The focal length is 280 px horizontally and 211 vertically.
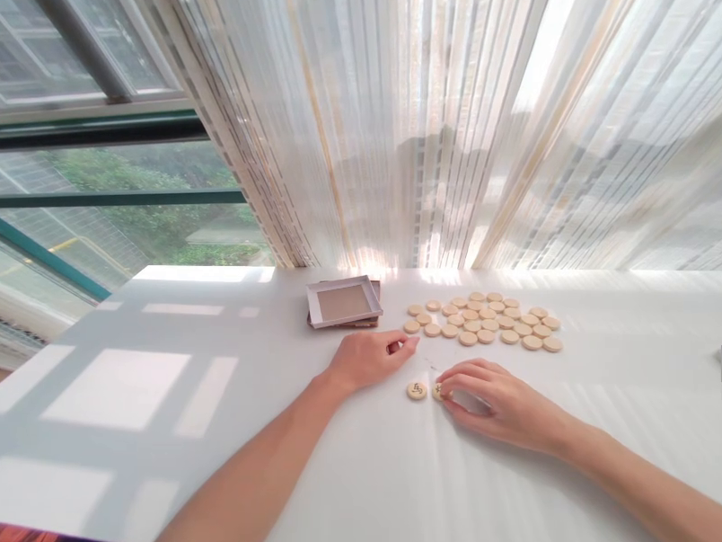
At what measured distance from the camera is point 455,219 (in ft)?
1.482

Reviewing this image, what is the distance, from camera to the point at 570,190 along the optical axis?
0.375 metres

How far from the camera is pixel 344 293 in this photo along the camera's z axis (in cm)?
50.9

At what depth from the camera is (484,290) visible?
50.1 cm

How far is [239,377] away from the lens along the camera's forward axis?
0.411m

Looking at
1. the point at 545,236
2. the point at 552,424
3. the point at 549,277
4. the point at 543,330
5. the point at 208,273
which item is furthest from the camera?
the point at 208,273

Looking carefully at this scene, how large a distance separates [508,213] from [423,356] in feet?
1.035

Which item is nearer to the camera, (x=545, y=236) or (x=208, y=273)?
(x=545, y=236)

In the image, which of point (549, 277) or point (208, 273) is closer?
point (549, 277)

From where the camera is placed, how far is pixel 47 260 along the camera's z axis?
932 millimetres

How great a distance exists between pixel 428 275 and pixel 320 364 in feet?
0.972

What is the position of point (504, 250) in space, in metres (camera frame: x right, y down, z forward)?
(0.269, -0.052, 0.518)

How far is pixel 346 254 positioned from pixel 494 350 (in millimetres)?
342

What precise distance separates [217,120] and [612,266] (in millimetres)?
743

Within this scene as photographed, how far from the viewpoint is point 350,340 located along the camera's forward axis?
38.0 cm

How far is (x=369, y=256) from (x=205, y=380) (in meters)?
0.383

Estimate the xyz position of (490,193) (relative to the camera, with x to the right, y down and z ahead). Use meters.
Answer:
(0.208, -0.165, 0.444)

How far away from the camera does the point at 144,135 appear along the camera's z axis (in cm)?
50.1

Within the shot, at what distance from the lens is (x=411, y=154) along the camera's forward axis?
38.7cm

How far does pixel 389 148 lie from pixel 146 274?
667 mm

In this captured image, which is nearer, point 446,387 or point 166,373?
point 446,387

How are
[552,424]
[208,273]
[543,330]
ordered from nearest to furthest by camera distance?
[552,424] → [543,330] → [208,273]

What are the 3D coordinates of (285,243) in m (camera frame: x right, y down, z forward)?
(-0.147, -0.072, 0.553)
